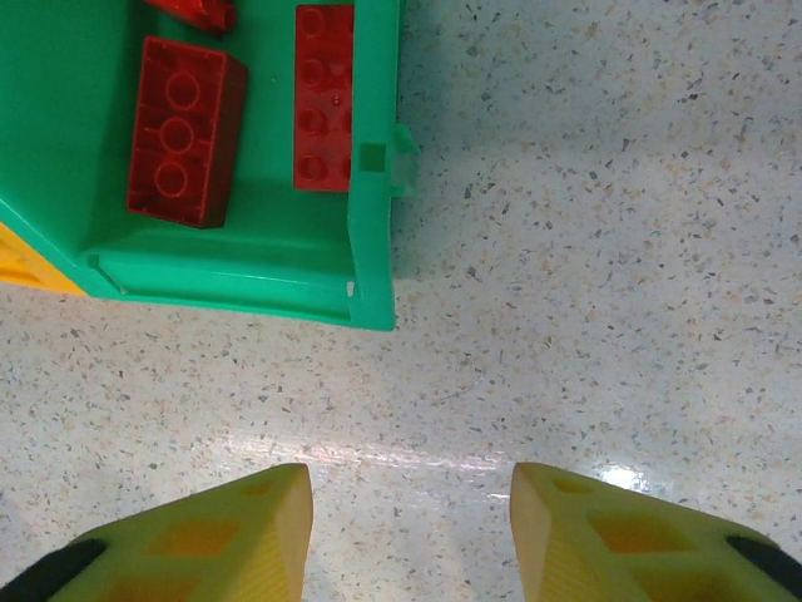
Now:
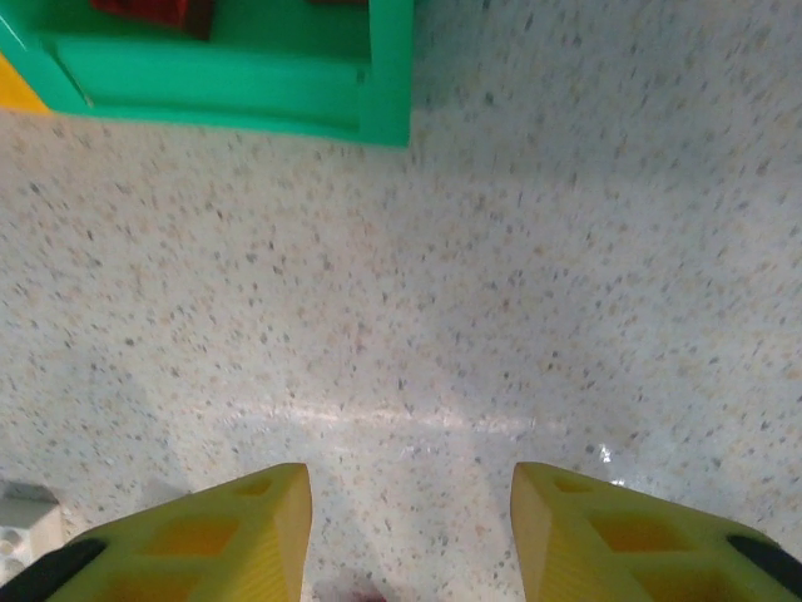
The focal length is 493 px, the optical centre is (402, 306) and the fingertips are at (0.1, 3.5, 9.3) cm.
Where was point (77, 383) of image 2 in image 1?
[105, 500]
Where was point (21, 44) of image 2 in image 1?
[72, 263]
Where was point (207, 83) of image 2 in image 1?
[223, 284]
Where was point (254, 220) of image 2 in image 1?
[265, 366]
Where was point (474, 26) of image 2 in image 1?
[457, 212]
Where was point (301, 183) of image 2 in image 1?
[306, 336]
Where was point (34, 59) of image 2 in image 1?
[81, 270]
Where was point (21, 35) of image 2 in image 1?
[72, 257]
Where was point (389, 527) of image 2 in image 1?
out of view
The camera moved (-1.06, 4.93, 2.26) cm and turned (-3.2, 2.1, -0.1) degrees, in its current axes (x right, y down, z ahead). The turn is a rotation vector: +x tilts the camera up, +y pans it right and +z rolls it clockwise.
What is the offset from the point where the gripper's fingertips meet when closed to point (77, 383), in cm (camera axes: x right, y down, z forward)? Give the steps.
Same point in image 1: (105, 500)
Lens distortion: small
Without the rotation = (105, 500) rotated by (3.2, -2.1, 0.1) degrees = (86, 472)
Shift in y = 472 − 383 = 89 px
Pixels from centre = 472 − 306 = 166 px
Depth = (focal length × move down − pixels from centre × move ahead) ÷ shift = (493 × 4.93 − 166 × 2.26) ÷ 89 = (2430.49 − 375.16) ÷ 89 = 2055.33 ÷ 89 = 23.1 cm
Right of the camera ≈ -15.5 cm
Down from the camera ≈ 3.7 cm
Offset = (right, down, depth) − fingertips = (-15.5, 3.7, 23.1) − (0.1, 3.5, 9.3) = (-15.6, 0.2, 13.8) cm
Between the fingers? no
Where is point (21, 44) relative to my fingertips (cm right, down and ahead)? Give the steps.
Same point in image 1: (72, 263)
Lens distortion: small
Without the rotation = (72, 263) rotated by (3.2, -2.1, 0.1) degrees = (43, 233)
Shift in y = 233 − 44 = 189 px
Pixels from centre = 233 − 306 = -73 px
Depth = (focal length × move down − pixels from centre × move ahead) ÷ shift = (493 × 4.93 − (-73) × 2.26) ÷ 189 = (2430.49 − (-164.98)) ÷ 189 = 2595.47 ÷ 189 = 13.7 cm
Right of the camera = (x − centre x) × depth ÷ focal length = (21 − 402) × 13.7 ÷ 493 = -10.6 cm
Down from the camera = (y − centre y) × depth ÷ focal length = (44 − 306) × 13.7 ÷ 493 = -7.3 cm
Offset = (right, down, depth) − fingertips = (-10.6, -7.3, 13.7) − (0.1, 3.5, 9.3) = (-10.7, -10.8, 4.4) cm
Between the fingers? no
